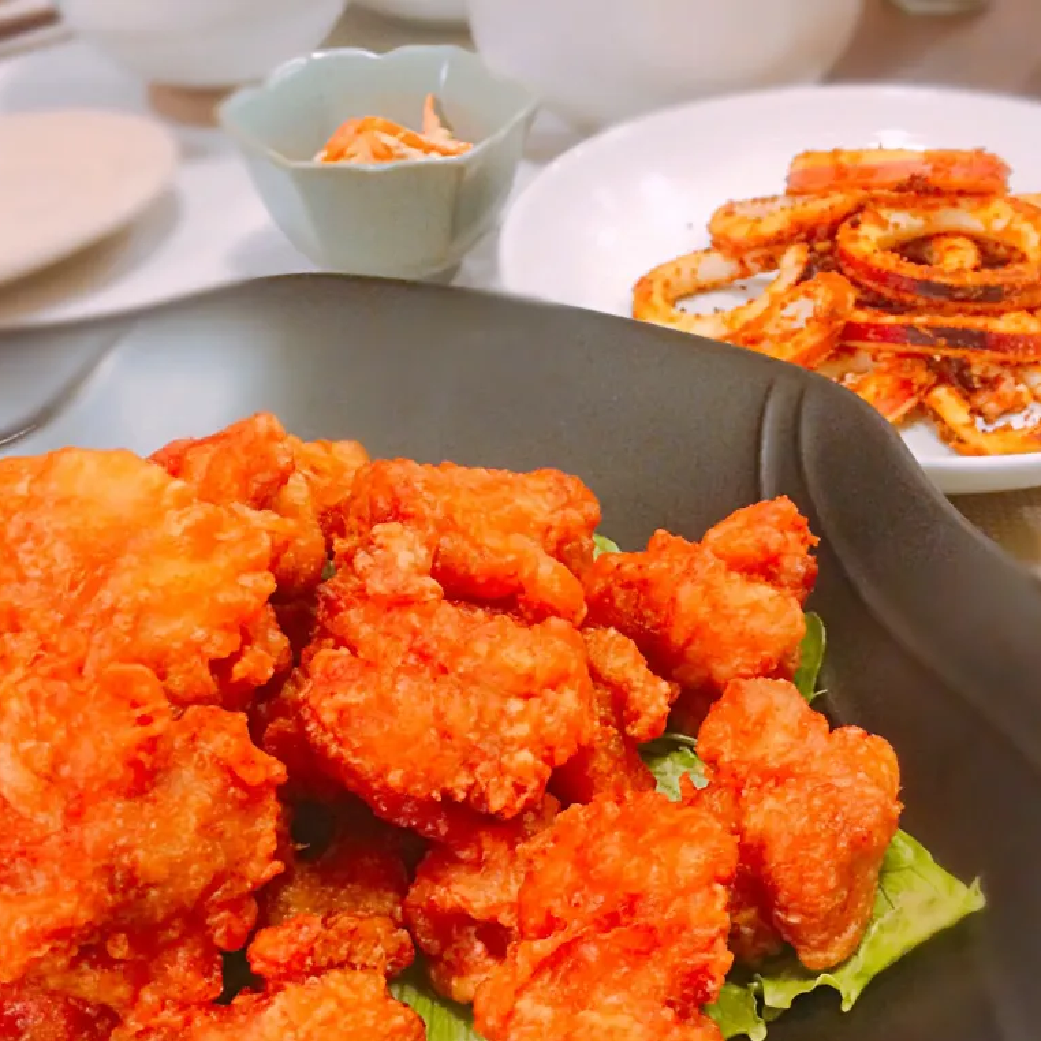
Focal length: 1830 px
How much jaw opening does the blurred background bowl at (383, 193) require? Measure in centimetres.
7.7
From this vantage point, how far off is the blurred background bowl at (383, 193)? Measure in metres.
0.486
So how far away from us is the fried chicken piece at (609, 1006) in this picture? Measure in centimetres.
31.3
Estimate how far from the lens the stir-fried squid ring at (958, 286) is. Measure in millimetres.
478
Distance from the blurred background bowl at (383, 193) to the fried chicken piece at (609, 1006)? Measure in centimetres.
25.7
